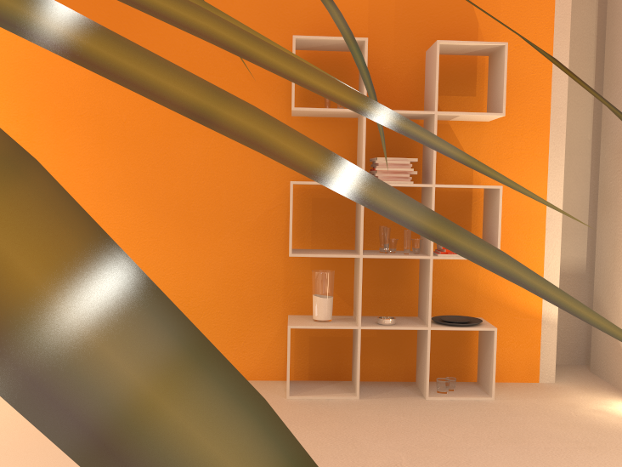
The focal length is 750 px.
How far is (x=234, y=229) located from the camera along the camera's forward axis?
14.9ft

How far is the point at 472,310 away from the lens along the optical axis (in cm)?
461

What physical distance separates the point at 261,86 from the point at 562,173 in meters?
1.90

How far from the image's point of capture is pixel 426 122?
4402mm

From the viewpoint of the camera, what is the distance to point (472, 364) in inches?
182

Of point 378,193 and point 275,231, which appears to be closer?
point 378,193

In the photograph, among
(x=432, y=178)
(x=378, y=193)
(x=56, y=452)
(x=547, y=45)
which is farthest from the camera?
(x=547, y=45)

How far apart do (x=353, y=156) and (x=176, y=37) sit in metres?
1.26

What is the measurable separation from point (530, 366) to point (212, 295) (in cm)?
202

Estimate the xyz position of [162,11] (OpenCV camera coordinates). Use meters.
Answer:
(-0.05, -0.07, 0.25)

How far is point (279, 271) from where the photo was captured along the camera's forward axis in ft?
15.0

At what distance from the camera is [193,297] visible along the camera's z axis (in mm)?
4566

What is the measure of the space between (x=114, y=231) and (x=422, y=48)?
84.4 inches

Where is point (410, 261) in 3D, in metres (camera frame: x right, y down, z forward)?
(0.61, 0.17, 4.59)

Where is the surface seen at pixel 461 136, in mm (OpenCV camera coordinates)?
(914, -587, 4548)

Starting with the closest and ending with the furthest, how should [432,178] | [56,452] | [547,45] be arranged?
[56,452] → [432,178] → [547,45]

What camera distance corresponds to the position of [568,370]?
4.99 metres

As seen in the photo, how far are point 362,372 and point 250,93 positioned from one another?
71.6 inches

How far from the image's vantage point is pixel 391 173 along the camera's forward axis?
4.18 meters

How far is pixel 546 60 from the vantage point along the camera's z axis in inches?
178

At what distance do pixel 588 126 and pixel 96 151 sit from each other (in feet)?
10.5

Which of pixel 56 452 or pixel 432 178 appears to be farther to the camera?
pixel 432 178

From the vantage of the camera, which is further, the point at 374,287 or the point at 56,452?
the point at 374,287
